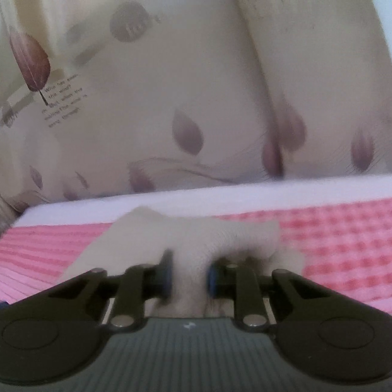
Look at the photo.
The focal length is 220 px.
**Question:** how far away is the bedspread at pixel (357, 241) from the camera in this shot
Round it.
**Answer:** 22 centimeters

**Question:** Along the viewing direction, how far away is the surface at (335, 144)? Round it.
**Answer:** 30 centimeters

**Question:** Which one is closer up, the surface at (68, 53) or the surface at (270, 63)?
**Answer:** The surface at (270, 63)

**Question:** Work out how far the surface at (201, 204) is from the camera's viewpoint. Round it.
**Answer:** 39 centimeters

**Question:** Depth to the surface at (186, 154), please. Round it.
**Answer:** 41 centimeters

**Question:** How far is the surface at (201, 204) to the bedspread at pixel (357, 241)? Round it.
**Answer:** 25 centimeters

